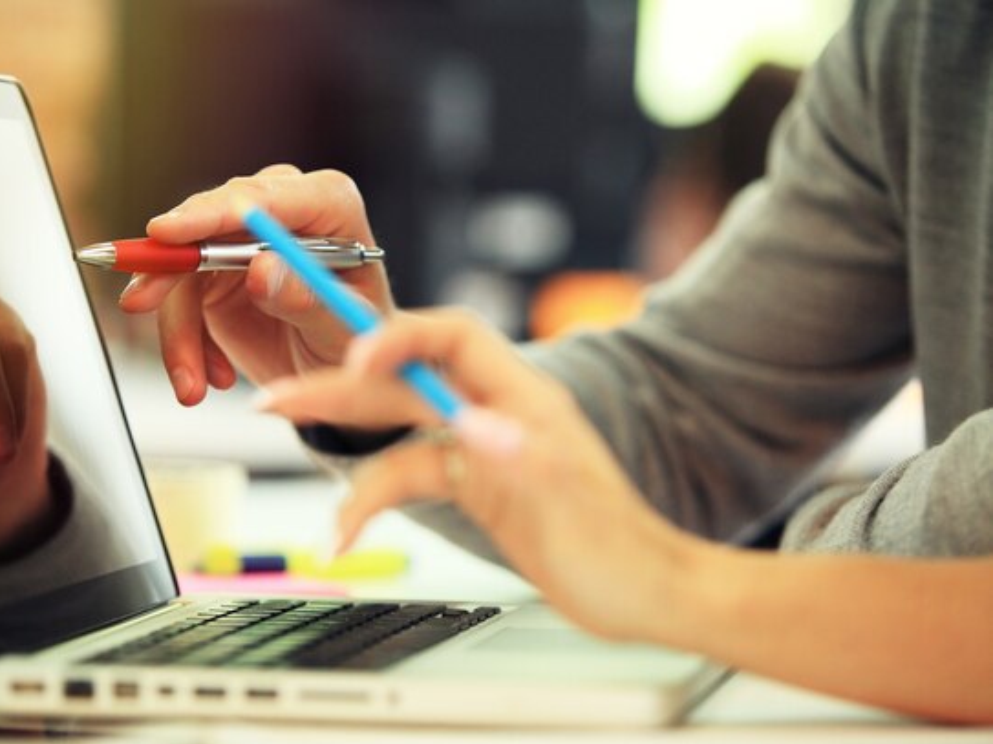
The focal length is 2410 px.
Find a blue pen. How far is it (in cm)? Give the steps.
Position in the image: (342, 302)
Edges: (234, 198), (458, 414)
Size in pixels = sqrt((458 - 234)^2 + (414 - 198)^2) = 311 px
Real size ≈ 11.8 cm
Depth = focal length * real size / size in pixels = 2410 * 11.8 / 311 = 91.4 cm
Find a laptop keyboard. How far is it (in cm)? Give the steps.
Position in the image: (298, 635)
Edges: (86, 660), (496, 613)
Size in pixels = sqrt((496 - 86)^2 + (660 - 613)^2) = 413 px
Real size ≈ 17.0 cm
Depth = focal length * real size / size in pixels = 2410 * 17.0 / 413 = 99.2 cm
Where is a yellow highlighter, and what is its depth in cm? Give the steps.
Position in the image: (308, 563)
Edges: (203, 562), (406, 565)
Size in pixels = sqrt((406 - 203)^2 + (565 - 562)^2) = 203 px
Real size ≈ 11.7 cm
Depth = focal length * real size / size in pixels = 2410 * 11.7 / 203 = 138.9 cm
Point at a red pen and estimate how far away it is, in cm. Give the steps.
Position in the image: (214, 253)
Edges: (75, 256), (383, 253)
Size in pixels = sqrt((383 - 75)^2 + (256 - 253)^2) = 308 px
Real size ≈ 14.0 cm
Depth = focal length * real size / size in pixels = 2410 * 14.0 / 308 = 109.5 cm
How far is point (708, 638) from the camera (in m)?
0.896
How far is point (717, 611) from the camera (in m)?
0.893
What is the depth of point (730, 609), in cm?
89.5
